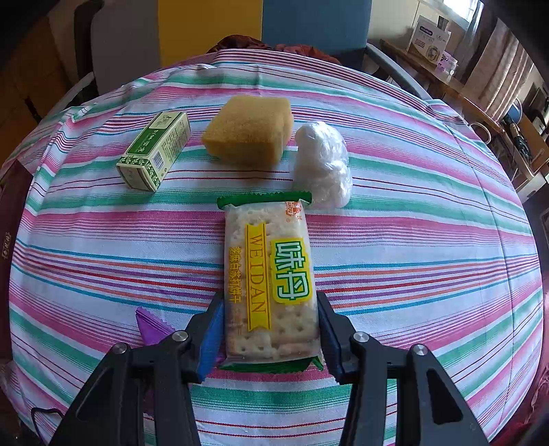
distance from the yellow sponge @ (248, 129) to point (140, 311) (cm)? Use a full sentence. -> Measured in 3D, the distance from the yellow sponge @ (248, 129) to point (140, 311) is 13.9 centimetres.
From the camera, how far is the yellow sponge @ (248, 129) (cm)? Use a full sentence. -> The picture puts the yellow sponge @ (248, 129) at a depth of 13.5 centimetres.
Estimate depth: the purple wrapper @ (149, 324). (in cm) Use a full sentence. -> The purple wrapper @ (149, 324) lies at roughly 9.8 centimetres from the camera.
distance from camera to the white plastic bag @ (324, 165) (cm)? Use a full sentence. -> The depth of the white plastic bag @ (324, 165) is 12.9 centimetres.
